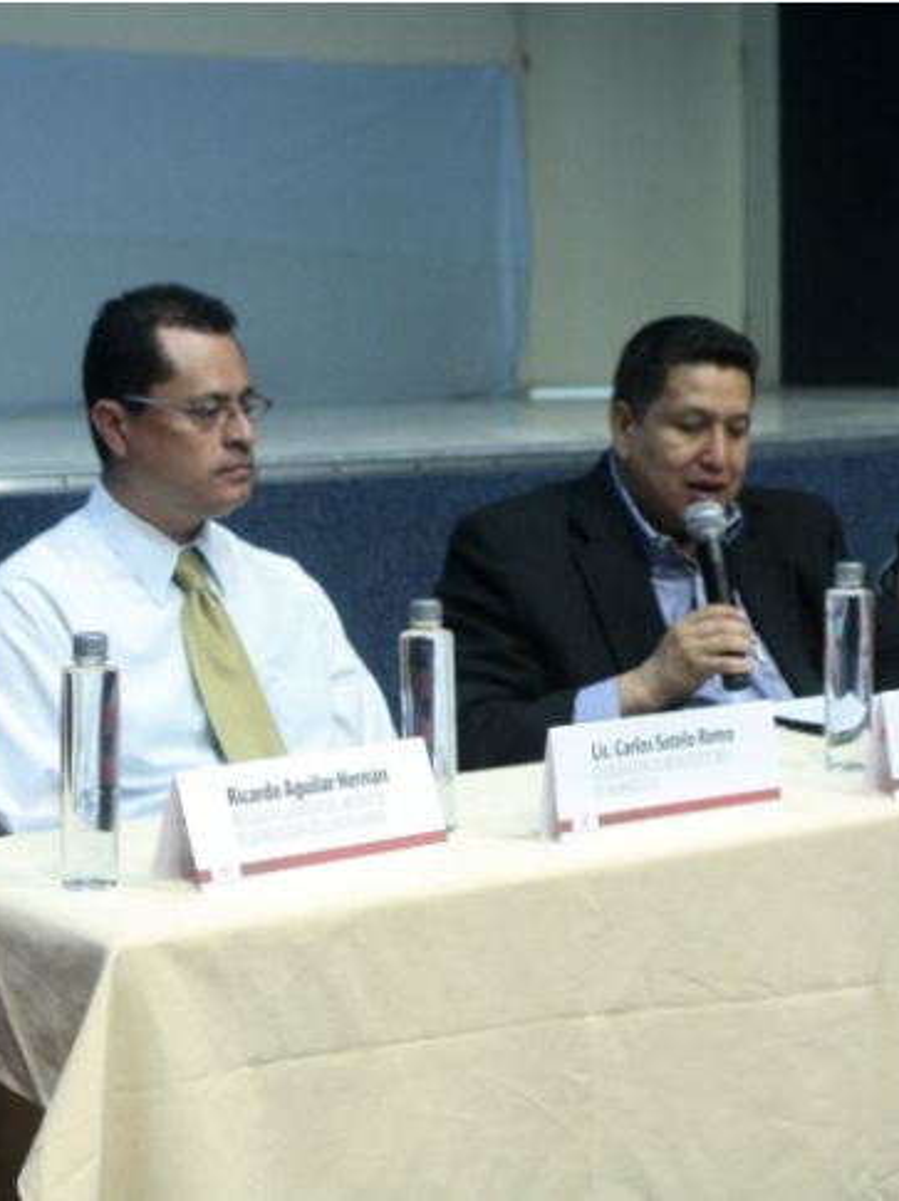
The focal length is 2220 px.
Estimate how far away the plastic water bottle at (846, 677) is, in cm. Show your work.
Opposite edges: (848, 560), (848, 769)
Physical size ≈ 21.5 cm
Size in the image = 769 - 560 = 209 px
Distance from the camera = focal length * physical size / size in the image = 2220 * 21.5 / 209 = 228.4 cm
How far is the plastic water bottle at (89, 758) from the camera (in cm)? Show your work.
Opposite edges: (90, 631), (89, 888)
Physical size ≈ 20.5 cm
Size in the image = sqrt((90 - 89)^2 + (888 - 631)^2) = 257 px
Distance from the camera = focal length * physical size / size in the image = 2220 * 20.5 / 257 = 177.1 cm
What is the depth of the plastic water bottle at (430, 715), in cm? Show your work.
Opposite edges: (439, 600), (448, 829)
Physical size ≈ 20.2 cm
Size in the image = sqrt((448 - 439)^2 + (829 - 600)^2) = 229 px
Distance from the camera = focal length * physical size / size in the image = 2220 * 20.2 / 229 = 195.8 cm
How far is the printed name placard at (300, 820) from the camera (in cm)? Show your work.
Opposite edges: (159, 837), (442, 794)
Physical size ≈ 23.2 cm
Size in the image = sqrt((442 - 159)^2 + (837 - 794)^2) = 286 px
Distance from the camera = focal length * physical size / size in the image = 2220 * 23.2 / 286 = 180.1 cm
